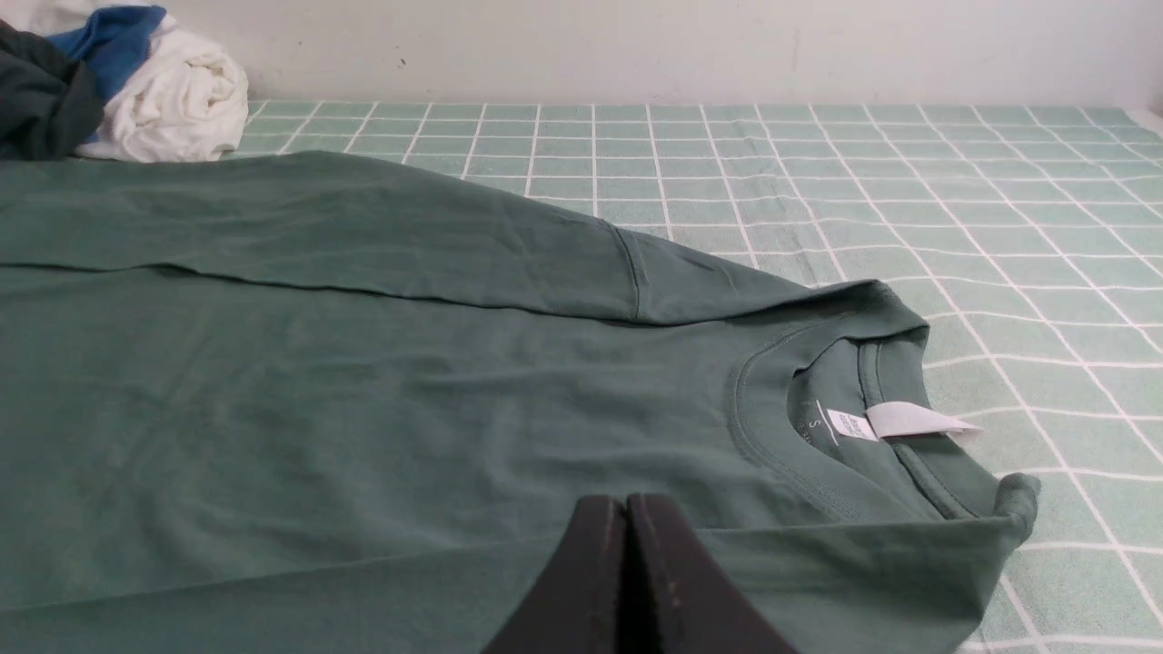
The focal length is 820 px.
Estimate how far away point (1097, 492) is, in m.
0.336
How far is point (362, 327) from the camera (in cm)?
42.8
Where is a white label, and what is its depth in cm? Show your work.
Position in the image: (849, 423)
Opposite edges: (831, 420), (873, 430)
Apparent span = √((873 − 831)² + (430 − 420)²) = 43 px
True span ≈ 1.9 cm
Depth = focal length × true span ÷ apparent span = 820 × 1.9 ÷ 43 = 36.2 cm
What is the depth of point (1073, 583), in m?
0.298
